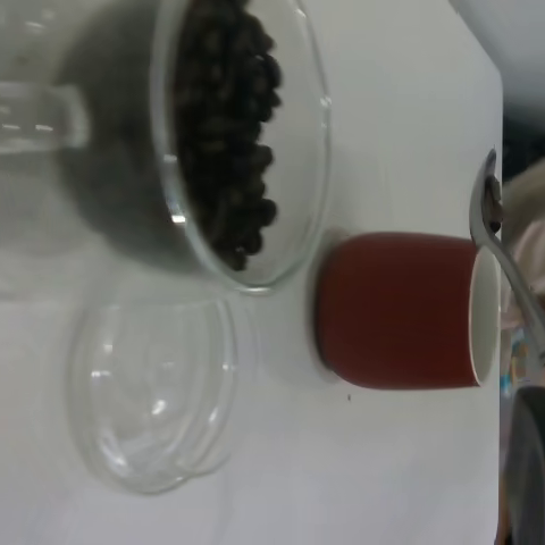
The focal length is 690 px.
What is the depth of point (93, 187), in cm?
16.5
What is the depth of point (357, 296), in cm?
36.9
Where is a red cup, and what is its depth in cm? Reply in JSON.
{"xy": [407, 312], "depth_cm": 35.4}
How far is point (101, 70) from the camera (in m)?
0.156
